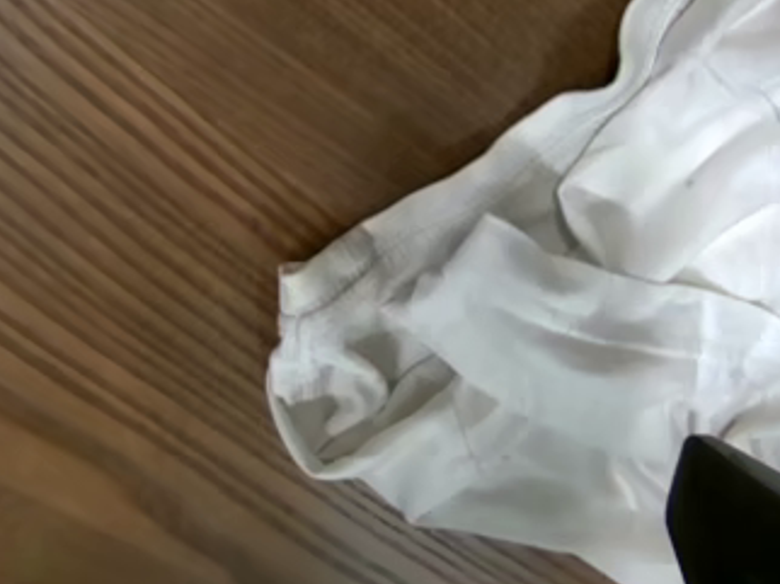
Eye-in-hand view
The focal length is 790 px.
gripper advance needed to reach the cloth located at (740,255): 138 mm
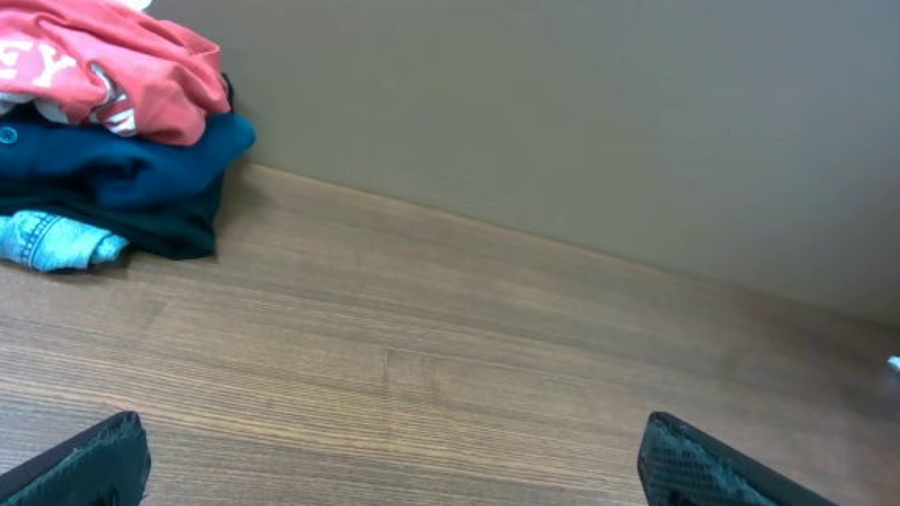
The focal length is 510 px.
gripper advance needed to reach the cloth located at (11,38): 304 mm
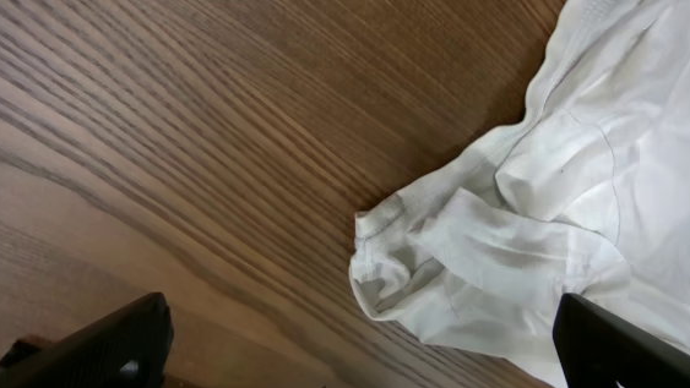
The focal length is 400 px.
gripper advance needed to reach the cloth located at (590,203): 141 mm
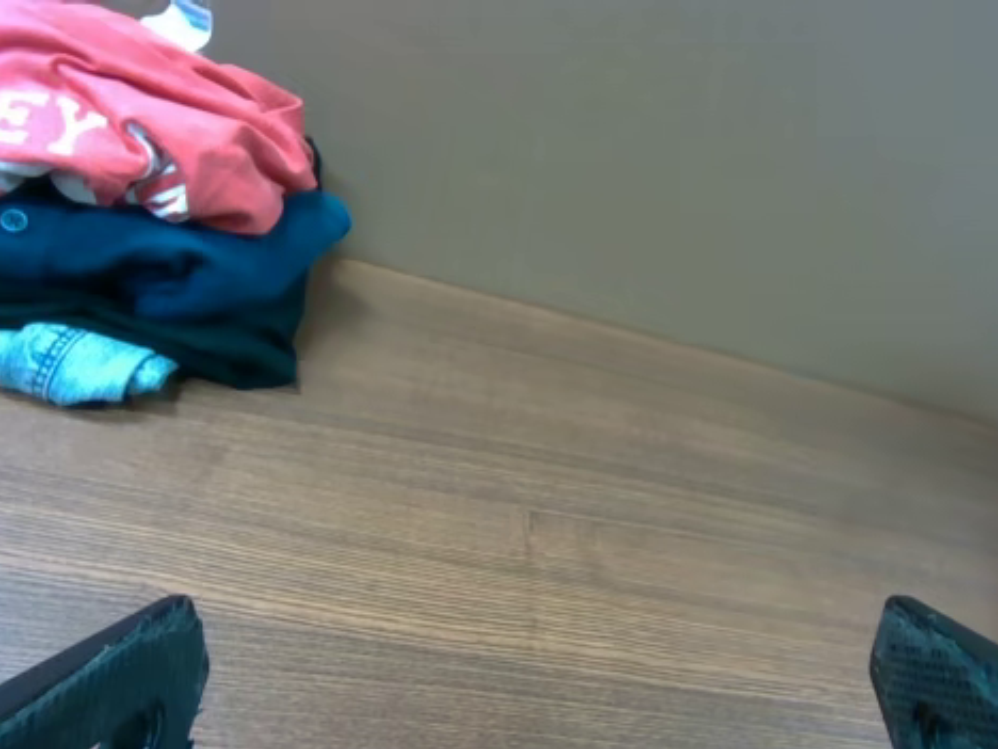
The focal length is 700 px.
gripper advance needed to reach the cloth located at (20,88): 304 mm
